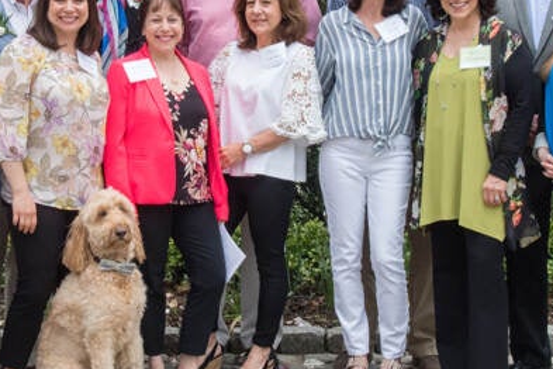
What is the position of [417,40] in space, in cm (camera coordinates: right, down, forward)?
(67, -68, 512)

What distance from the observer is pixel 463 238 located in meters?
4.95

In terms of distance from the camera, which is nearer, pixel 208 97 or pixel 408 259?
pixel 208 97

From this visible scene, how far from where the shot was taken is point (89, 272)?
4.68 meters

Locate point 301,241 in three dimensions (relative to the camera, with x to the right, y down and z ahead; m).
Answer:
(0.16, 0.35, 6.78)

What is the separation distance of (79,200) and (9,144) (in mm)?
401

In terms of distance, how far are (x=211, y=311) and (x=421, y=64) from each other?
1517 mm

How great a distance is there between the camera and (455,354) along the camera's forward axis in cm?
507

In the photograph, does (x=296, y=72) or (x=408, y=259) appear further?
(x=408, y=259)

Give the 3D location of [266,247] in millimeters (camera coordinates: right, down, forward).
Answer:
(-48, 298, 5173)

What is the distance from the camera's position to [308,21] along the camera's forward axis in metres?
5.35

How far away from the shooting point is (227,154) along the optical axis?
5.06 m

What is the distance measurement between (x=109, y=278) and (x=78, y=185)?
428 mm

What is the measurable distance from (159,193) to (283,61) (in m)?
0.87

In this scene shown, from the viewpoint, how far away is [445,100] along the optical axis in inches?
189

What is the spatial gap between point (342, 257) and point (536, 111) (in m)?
1.12

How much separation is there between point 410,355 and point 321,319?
2.00ft

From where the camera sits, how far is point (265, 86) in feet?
16.6

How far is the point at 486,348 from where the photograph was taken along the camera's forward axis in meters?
4.84

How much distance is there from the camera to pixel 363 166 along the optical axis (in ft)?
16.6
